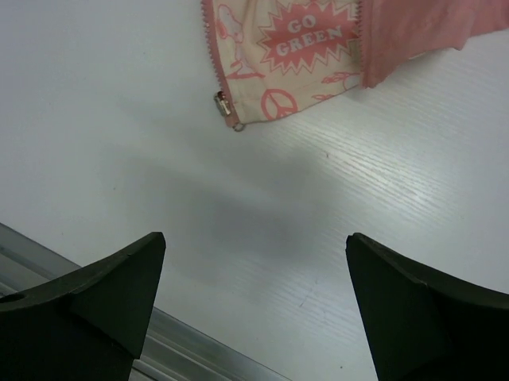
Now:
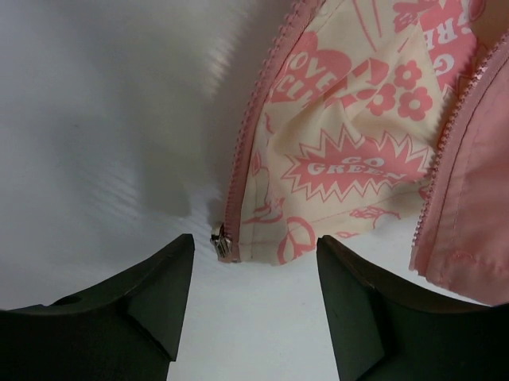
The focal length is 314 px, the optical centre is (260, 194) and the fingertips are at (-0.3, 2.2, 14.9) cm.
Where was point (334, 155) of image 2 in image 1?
[280, 25]
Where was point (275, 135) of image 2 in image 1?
[244, 27]
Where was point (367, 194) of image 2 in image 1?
[330, 63]
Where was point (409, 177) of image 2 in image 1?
[345, 28]
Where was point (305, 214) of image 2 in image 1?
[285, 87]
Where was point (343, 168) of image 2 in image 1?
[300, 42]
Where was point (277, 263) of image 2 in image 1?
[265, 118]
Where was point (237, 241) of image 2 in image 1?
[232, 101]
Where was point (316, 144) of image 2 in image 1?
[268, 23]
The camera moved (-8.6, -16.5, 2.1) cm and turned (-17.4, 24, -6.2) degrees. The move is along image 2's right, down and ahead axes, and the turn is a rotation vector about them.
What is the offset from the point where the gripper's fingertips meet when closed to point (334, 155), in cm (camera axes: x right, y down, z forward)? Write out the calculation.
In image 1: (280, 25)
Lens distortion: small
Corrected for the turn = (280, 25) rotated by (17.4, -24, 6.2) degrees = (161, -149)
Parallax in y = -149 - 155 = -304 px
Pixels from centre = -149 - 194 = -343 px
Depth = (focal length * move down - pixels from centre * move ahead) / parallax = (314 * (-16.5) - (-343) * 2.1) / (-304) = (-5181 - (-720.3)) / (-304) = -4460.7 / (-304) = 14.7 cm
Right of the camera = (x - centre x) * depth / focal length = (334 - 260) * 14.7 / 314 = 3.5 cm
Down from the camera = (y - centre y) * depth / focal length = (155 - 194) * 14.7 / 314 = -1.8 cm
From the fingertips = (right, down, depth) - fingertips = (3.5, -1.8, 14.7) - (-0.3, 2.2, 14.9) = (3.8, -4.0, -0.2) cm
Would the fingertips close on that exact spot? no
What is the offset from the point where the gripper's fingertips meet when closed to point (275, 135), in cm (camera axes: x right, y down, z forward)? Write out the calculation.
In image 1: (244, 27)
Lens distortion: small
Corrected for the turn = (244, 27) rotated by (17.4, -24, 6.2) degrees = (108, -170)
Parallax in y = -170 - 135 = -305 px
Pixels from centre = -170 - 194 = -364 px
Depth = (focal length * move down - pixels from centre * move ahead) / parallax = (314 * (-16.5) - (-364) * 2.1) / (-305) = (-5181 - (-764.4)) / (-305) = -4416.6 / (-305) = 14.5 cm
Right of the camera = (x - centre x) * depth / focal length = (275 - 260) * 14.5 / 314 = 0.7 cm
Down from the camera = (y - centre y) * depth / focal length = (135 - 194) * 14.5 / 314 = -2.7 cm
From the fingertips = (right, down, depth) - fingertips = (0.7, -2.7, 14.5) - (-0.3, 2.2, 14.9) = (1.0, -4.9, -0.4) cm
Would the fingertips close on that exact spot? no
